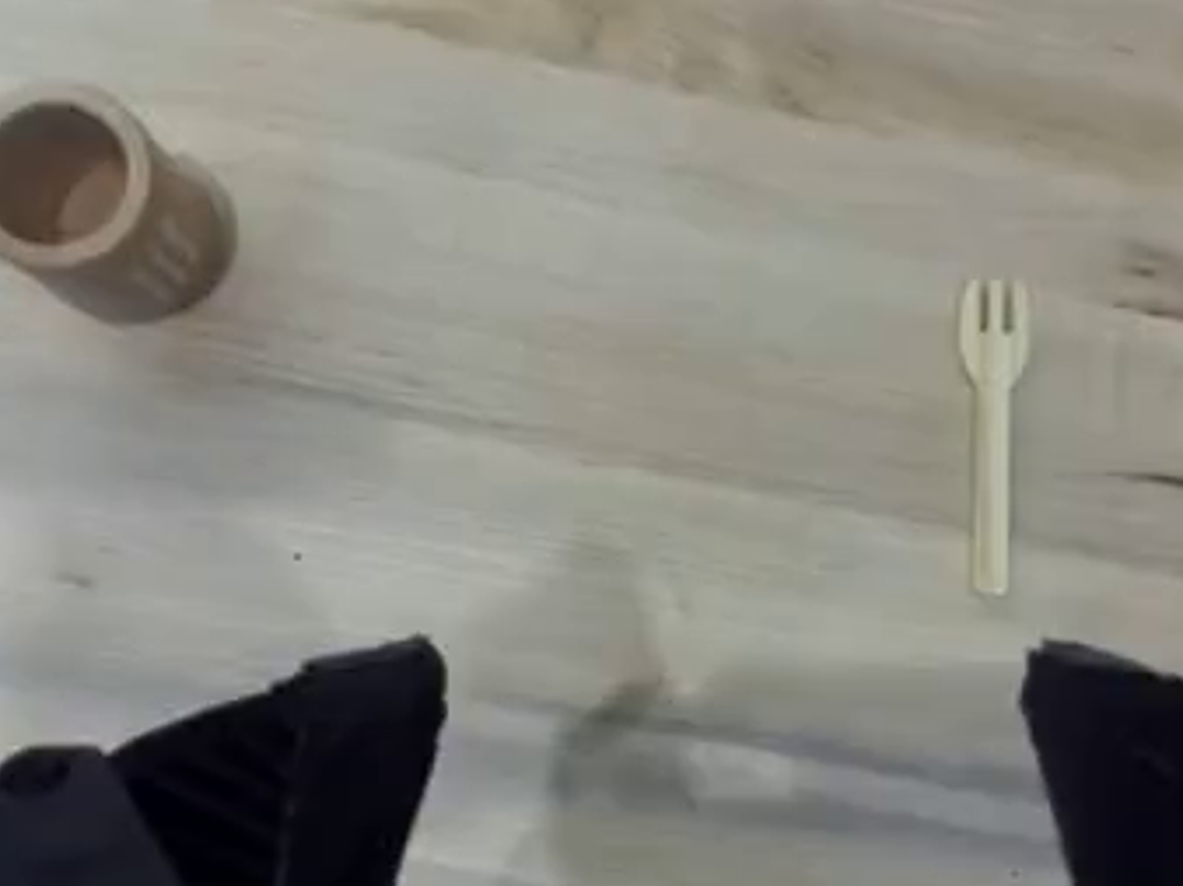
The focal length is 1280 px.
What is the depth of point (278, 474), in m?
0.43
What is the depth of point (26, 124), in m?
0.39
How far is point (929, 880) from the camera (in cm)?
43.9
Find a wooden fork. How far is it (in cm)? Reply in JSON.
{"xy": [992, 428], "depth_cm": 44.9}
